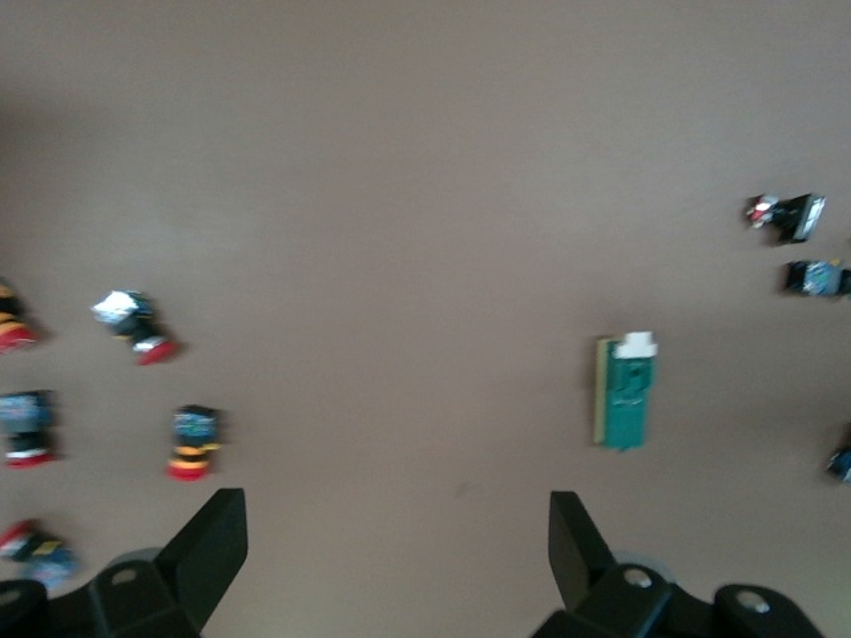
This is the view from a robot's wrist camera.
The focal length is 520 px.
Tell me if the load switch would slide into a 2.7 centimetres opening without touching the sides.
no

